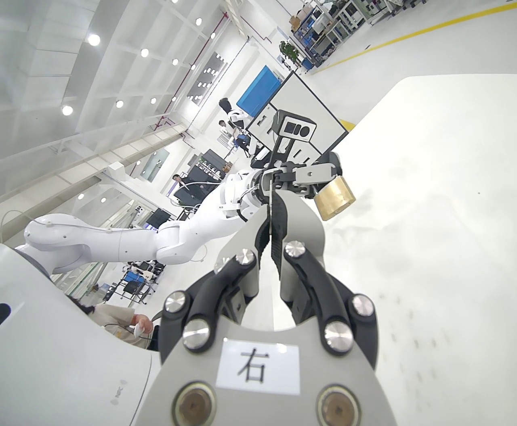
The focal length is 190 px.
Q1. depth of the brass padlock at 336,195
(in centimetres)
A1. 21.6 centimetres

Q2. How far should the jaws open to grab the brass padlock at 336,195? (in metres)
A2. 0.042 metres

